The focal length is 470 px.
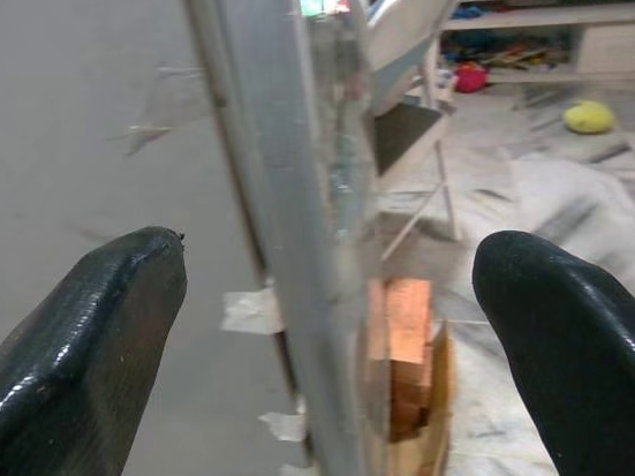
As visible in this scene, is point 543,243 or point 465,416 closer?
point 543,243

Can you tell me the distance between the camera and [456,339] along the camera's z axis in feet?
3.479

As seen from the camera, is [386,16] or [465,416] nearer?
[386,16]

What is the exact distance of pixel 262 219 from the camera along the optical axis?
263mm

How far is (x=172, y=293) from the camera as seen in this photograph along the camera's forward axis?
3.51 inches

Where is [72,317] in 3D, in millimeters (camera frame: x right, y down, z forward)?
(-33, 11, 63)

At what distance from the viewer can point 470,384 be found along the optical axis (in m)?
0.967

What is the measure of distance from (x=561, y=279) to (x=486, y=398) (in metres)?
0.966

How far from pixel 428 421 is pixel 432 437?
3.0cm

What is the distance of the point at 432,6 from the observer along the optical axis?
0.898 m

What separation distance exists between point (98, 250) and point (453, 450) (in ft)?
3.040

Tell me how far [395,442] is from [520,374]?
86.6 cm

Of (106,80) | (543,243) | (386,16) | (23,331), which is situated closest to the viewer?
(23,331)

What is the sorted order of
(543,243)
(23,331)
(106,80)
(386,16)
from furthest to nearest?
(386,16)
(106,80)
(543,243)
(23,331)

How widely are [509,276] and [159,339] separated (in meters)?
0.066

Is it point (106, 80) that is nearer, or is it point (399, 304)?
point (106, 80)

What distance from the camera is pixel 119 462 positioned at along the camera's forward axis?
2.79 inches

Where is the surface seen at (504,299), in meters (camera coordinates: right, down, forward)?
(0.036, 0.012, 0.093)

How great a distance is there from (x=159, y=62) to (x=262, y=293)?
0.469 ft

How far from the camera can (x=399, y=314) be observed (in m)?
0.876

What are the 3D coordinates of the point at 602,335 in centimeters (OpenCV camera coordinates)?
(4.0, 1.4, 6.7)

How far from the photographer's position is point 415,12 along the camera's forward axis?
836 mm

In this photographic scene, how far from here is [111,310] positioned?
66 millimetres
